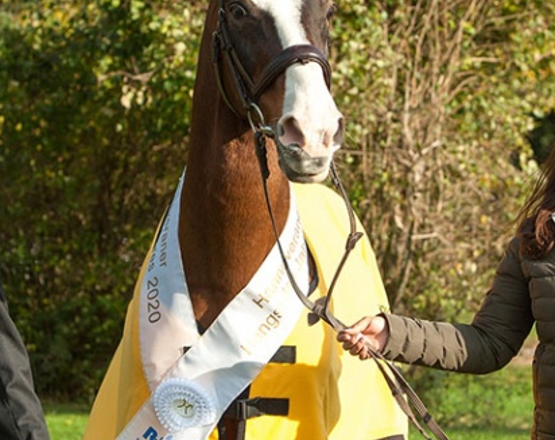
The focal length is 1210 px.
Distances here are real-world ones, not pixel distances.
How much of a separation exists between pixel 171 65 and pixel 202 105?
5.51 metres

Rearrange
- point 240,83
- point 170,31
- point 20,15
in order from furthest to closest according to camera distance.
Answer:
point 20,15
point 170,31
point 240,83

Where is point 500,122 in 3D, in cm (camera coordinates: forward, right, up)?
(1019, 187, 82)

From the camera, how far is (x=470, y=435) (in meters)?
9.35

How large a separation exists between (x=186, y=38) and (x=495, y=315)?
19.3ft

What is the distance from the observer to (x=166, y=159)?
1045 cm

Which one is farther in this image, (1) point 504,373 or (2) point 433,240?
(1) point 504,373

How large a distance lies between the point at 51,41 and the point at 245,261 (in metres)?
7.13

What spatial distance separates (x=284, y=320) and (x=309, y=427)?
1.16ft

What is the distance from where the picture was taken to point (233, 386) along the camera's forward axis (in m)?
3.70

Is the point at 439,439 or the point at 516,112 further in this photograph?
the point at 516,112

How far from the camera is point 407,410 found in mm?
3796

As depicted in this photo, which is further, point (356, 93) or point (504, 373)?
point (504, 373)

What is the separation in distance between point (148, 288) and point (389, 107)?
583 centimetres

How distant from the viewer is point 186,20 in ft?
30.6

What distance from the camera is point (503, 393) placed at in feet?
35.9

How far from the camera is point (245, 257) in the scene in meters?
3.64

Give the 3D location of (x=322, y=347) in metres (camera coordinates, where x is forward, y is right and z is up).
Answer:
(3.89, 0.14, -0.41)

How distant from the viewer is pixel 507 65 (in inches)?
406

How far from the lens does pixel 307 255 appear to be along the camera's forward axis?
155 inches

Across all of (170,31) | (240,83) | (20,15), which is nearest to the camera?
(240,83)

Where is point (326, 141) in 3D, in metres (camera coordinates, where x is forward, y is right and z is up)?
(3.19, 0.13, 0.21)

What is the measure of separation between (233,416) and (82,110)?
22.6 ft
